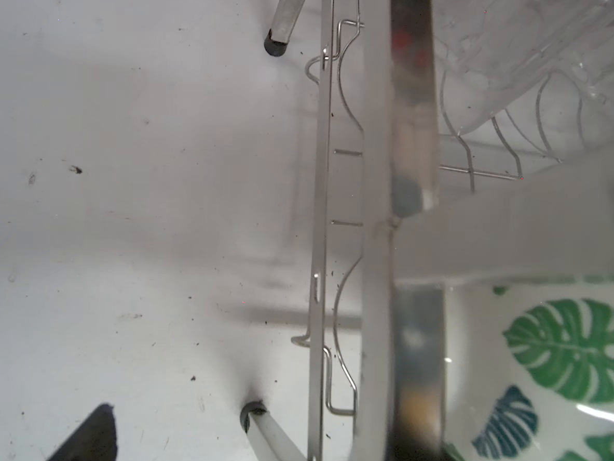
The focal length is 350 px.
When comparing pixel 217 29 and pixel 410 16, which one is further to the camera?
pixel 217 29

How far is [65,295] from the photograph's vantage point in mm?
173

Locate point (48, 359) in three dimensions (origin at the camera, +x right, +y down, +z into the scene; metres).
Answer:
(-0.137, 0.064, 0.166)

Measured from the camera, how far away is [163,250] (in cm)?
19.6

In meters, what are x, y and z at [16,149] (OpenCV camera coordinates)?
(-0.167, -0.044, 0.174)

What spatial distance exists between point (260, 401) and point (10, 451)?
5.11 inches

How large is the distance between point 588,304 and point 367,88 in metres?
0.07

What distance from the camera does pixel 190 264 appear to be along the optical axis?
0.20m

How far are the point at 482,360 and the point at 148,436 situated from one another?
166 mm

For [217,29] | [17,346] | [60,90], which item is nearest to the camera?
[17,346]

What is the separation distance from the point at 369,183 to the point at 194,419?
6.73 inches

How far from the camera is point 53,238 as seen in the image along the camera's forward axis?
0.17 meters

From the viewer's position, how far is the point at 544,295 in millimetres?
104

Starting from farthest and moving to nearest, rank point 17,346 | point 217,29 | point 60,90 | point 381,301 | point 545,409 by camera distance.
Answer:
point 217,29
point 60,90
point 17,346
point 545,409
point 381,301

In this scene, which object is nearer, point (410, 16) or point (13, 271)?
point (410, 16)

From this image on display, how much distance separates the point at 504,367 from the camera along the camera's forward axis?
106mm

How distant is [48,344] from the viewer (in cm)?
16.7

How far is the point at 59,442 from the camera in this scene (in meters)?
0.16

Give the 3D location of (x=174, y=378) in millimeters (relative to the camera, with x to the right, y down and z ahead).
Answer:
(-75, 77, 188)

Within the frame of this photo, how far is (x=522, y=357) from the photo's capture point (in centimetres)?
10.4

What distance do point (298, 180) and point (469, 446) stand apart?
15.8cm
